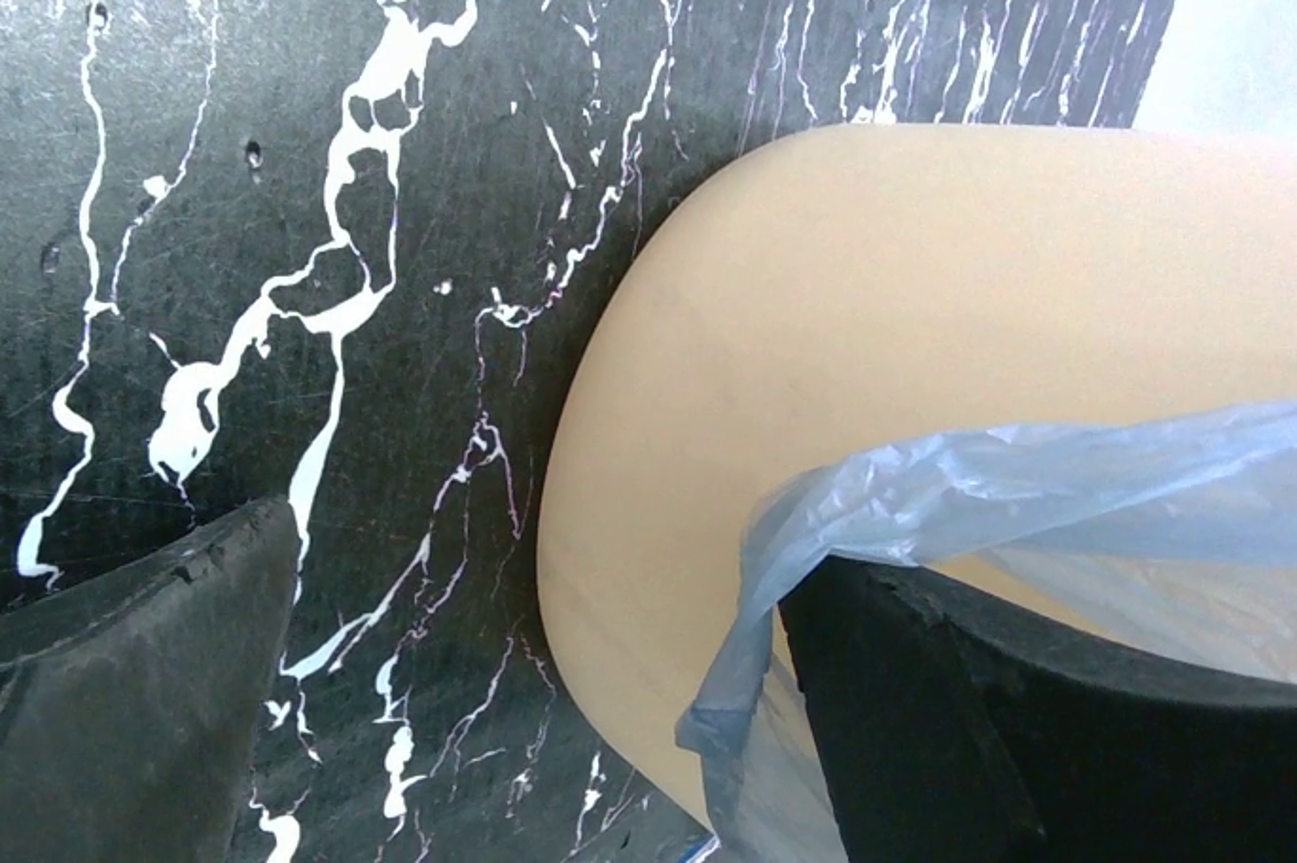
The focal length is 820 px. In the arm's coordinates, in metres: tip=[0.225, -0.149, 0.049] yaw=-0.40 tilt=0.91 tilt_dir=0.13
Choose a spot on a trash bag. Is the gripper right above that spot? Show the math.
Trash bag: at (1182, 521)
Where the gripper would land: (398, 445)
Error right in the image: about 0.028 m
Error up in the image: about 0.025 m (measured in the arm's xy plane; from this camera angle, the point appears below the landing spot)
Image right, in the arm's axes = (cos(yaw), sin(yaw)) = (cos(-0.40), sin(-0.40)) = (0.921, -0.389)
Image up, in the arm's axes = (-sin(yaw), cos(yaw)) = (0.389, 0.921)
Move = error right * image right + error up * image up = 0.028 * (0.921, -0.389) + 0.025 * (0.389, 0.921) = (0.036, 0.012) m
Target = tip + move = (0.225, -0.149) + (0.036, 0.012) = (0.261, -0.137) m
Distance to move = sqrt(0.036^2 + 0.012^2) = 0.038 m
Lined up (within 0.02 m)? 0.038 >= 0.02, so no
